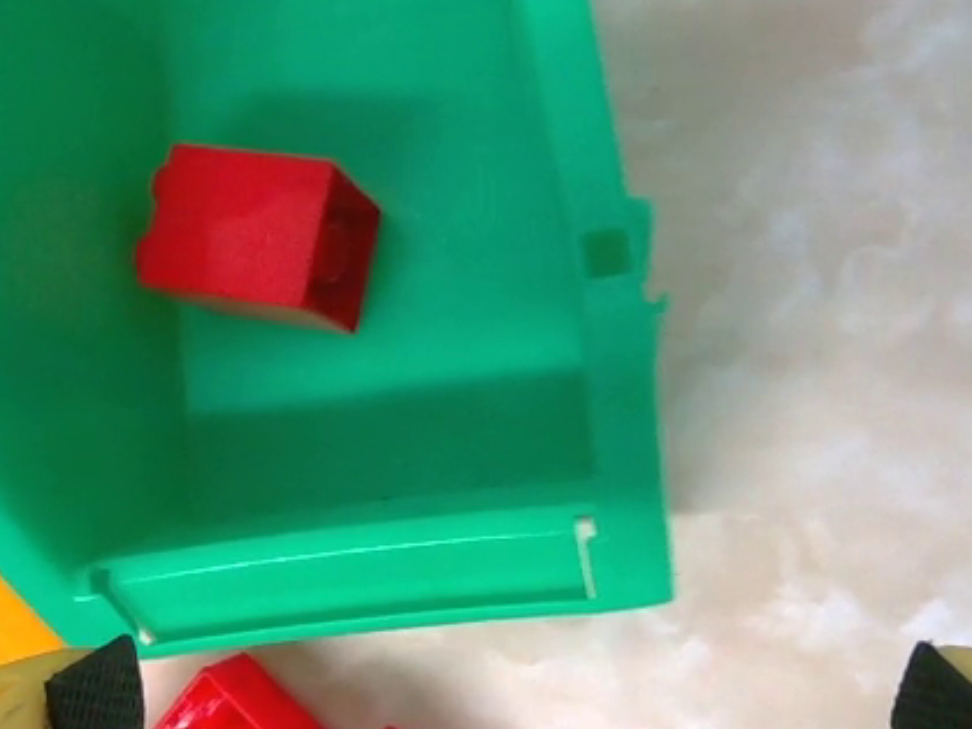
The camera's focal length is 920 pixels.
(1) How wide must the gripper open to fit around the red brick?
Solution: 3.3 cm.
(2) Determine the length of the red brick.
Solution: 4.9 cm.
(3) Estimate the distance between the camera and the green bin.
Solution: 17.2 cm.
